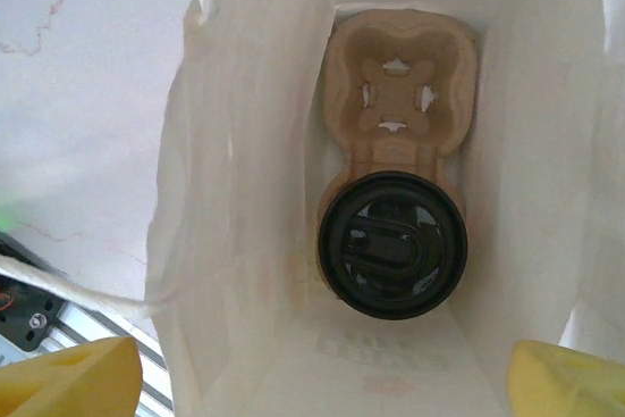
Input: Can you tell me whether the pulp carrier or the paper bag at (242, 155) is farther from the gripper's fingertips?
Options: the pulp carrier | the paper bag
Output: the pulp carrier
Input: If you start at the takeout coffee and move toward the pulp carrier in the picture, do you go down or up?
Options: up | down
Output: up
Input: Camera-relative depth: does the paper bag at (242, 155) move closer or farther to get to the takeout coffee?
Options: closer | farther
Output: farther
